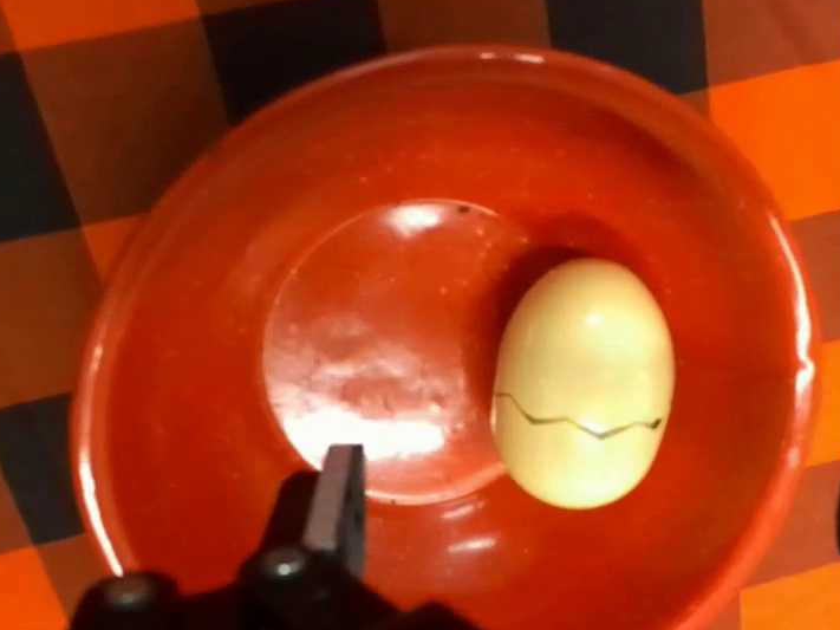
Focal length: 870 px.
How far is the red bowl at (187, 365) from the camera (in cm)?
19.3
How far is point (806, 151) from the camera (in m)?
0.238
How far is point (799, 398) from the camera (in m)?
0.203
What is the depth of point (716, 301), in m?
0.210
